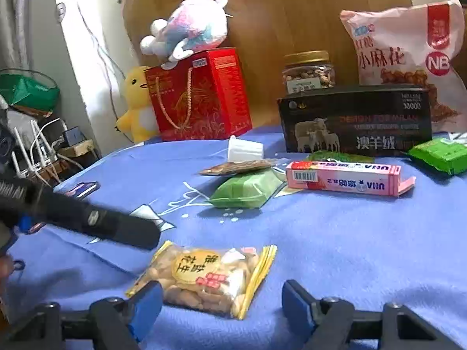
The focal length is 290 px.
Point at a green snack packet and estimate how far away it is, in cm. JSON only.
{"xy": [242, 191], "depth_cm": 28.1}
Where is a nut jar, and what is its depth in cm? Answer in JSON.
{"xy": [309, 69], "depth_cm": 45.9}
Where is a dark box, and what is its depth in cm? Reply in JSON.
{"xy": [379, 120], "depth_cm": 30.3}
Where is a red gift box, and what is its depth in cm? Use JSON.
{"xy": [199, 99], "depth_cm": 58.2}
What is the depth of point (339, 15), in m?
0.430
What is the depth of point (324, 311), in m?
0.096
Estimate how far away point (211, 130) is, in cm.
60.9
